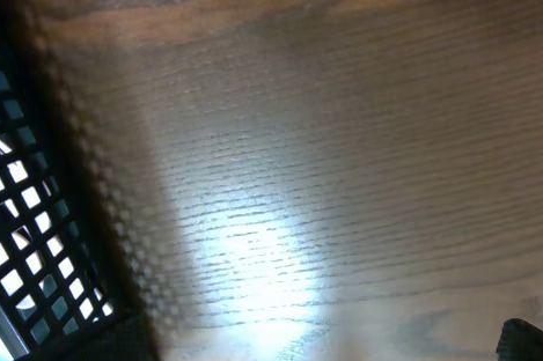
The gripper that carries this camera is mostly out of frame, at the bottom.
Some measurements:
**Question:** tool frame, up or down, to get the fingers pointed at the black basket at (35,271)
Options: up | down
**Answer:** down

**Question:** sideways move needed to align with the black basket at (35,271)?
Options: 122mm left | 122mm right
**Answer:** 122mm left

